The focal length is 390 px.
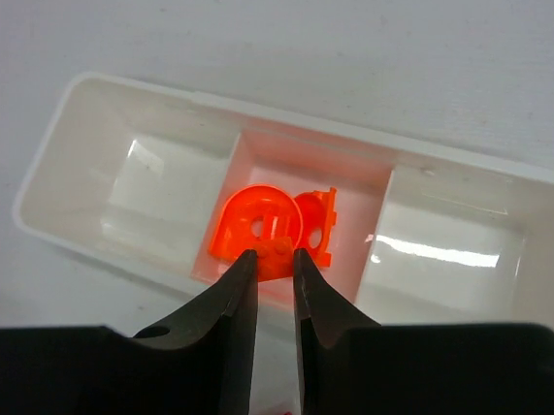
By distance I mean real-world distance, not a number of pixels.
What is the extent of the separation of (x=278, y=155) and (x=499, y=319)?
0.503ft

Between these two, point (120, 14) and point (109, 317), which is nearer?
point (109, 317)

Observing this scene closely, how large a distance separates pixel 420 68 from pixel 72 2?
29.0 cm

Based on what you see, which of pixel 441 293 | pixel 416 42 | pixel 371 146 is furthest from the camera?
pixel 416 42

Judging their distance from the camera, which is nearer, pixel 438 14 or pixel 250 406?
pixel 250 406

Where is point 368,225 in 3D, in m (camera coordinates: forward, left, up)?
(0.224, -0.054, -0.011)

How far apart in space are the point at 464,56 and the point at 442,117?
0.149 ft

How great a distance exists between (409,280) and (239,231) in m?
0.101

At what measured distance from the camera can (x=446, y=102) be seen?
238 millimetres

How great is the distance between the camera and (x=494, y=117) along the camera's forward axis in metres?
0.229

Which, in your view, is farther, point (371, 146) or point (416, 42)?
point (416, 42)

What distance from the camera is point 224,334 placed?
0.239 ft

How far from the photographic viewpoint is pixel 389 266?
0.218m

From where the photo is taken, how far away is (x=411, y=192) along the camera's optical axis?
0.212 meters

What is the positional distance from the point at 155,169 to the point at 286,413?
17.6 cm

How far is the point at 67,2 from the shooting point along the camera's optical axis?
327 mm

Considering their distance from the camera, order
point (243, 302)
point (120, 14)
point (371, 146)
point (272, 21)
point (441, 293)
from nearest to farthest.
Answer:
1. point (243, 302)
2. point (371, 146)
3. point (441, 293)
4. point (272, 21)
5. point (120, 14)

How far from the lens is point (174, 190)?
0.261 m

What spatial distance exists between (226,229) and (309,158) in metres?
0.062

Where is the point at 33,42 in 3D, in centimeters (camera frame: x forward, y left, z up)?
(32.4, 20.4, 13.9)

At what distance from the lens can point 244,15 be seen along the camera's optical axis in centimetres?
28.6

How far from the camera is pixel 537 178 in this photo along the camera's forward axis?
15.7 cm

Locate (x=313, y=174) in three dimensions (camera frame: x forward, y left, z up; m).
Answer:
(0.237, -0.023, 0.021)
